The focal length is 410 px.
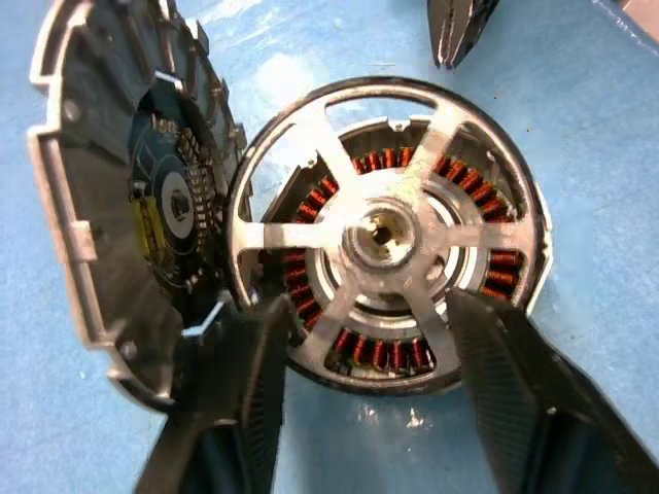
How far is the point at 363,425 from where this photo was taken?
0.141 meters

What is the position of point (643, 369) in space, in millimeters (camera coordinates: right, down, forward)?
(98, 38, 128)

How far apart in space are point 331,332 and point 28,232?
0.178 meters

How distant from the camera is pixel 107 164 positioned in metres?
0.073

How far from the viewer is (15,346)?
0.187 meters

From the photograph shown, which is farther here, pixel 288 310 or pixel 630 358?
pixel 630 358

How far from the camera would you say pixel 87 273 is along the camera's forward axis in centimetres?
6.4

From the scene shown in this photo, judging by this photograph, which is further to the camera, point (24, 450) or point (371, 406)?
point (24, 450)

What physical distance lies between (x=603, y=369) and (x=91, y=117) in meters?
0.155

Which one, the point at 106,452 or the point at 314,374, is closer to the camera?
the point at 314,374

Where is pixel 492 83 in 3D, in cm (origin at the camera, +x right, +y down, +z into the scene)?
(6.8, -7.1, 17.0)

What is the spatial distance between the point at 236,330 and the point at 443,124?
0.240ft

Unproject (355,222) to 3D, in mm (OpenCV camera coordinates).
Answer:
(6, -8, 108)

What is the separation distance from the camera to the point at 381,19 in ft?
0.636

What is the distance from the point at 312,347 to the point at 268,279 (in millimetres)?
24

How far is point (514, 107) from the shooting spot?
0.541 ft

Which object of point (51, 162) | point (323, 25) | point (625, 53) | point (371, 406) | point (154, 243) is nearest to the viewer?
point (51, 162)

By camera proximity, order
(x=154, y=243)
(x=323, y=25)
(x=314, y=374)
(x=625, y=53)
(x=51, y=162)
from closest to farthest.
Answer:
(x=51, y=162), (x=154, y=243), (x=314, y=374), (x=625, y=53), (x=323, y=25)

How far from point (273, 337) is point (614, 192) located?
13.6cm

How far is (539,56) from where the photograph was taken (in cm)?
17.0

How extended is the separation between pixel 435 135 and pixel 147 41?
0.233 feet

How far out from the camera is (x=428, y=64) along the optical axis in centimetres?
18.1

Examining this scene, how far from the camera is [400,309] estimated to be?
11.3 cm
